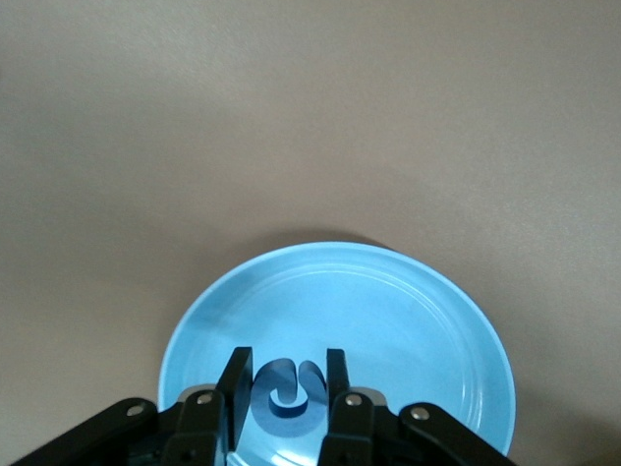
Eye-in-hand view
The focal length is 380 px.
[INFO] sensor-to-pixel (x=393, y=335) distance: 22.0 cm
[INFO] estimated depth of pixel (x=439, y=85): 20.2 cm
[INFO] pixel (x=242, y=31) camera depth: 20.3 cm
